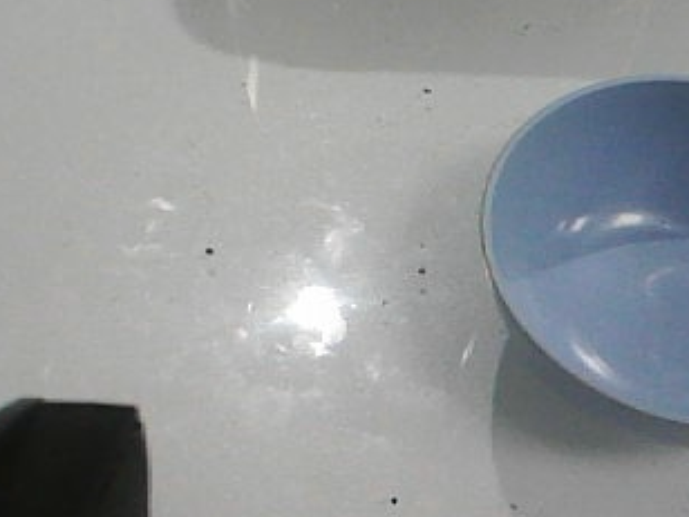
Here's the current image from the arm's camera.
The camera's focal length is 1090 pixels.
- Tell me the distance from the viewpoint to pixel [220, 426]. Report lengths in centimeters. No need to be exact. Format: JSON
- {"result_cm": 37}
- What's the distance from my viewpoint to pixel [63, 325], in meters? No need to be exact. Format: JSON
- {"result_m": 0.39}
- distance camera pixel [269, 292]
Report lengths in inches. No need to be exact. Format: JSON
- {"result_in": 16}
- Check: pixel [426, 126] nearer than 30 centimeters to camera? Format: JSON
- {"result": false}
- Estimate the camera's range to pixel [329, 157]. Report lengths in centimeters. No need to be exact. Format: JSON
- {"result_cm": 43}
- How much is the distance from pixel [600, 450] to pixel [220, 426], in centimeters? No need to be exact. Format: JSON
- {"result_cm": 13}
